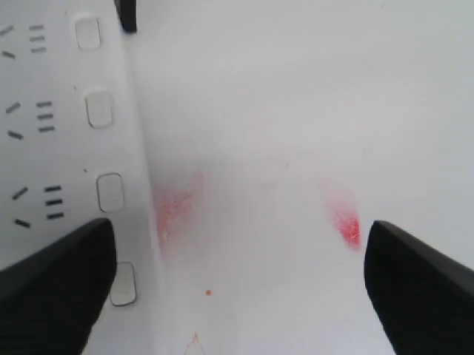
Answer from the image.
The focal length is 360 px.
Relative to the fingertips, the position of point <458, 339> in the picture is lower.
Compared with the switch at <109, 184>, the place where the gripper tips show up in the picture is lower.
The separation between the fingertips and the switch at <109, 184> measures 3.4 inches.
